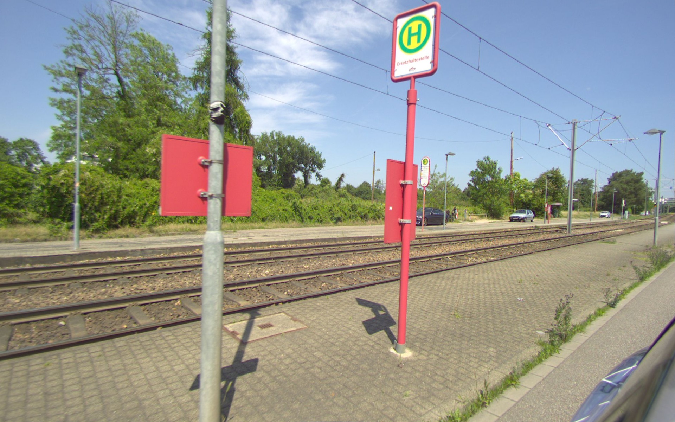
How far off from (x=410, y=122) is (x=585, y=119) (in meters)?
25.6

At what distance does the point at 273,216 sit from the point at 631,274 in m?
16.6

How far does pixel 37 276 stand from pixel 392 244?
433 inches

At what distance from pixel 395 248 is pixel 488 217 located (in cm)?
3286

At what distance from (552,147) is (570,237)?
7.91 metres

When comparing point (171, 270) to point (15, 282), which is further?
point (171, 270)

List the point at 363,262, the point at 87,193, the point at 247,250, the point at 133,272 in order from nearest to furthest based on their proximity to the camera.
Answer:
the point at 133,272 < the point at 363,262 < the point at 247,250 < the point at 87,193

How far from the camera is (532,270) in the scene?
749cm

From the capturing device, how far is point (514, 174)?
155 ft

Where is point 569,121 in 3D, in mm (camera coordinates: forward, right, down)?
(23417, 15881, -5549)

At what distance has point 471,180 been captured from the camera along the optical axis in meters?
43.3

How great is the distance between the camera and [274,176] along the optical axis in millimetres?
72962

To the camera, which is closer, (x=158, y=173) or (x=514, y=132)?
(x=158, y=173)

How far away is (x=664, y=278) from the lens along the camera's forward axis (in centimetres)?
760

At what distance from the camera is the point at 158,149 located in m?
21.9

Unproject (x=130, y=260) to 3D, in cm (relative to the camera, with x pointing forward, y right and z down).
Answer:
(836, -486, 123)

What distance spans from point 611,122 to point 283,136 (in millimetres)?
57841

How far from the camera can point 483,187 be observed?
4198 cm

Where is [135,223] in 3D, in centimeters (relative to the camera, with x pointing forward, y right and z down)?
(1588, -896, 72)

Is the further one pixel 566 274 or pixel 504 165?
pixel 504 165

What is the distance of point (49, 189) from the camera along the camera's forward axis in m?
13.8

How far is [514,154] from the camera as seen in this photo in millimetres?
47177

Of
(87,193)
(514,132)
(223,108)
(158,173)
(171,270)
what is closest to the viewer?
(223,108)
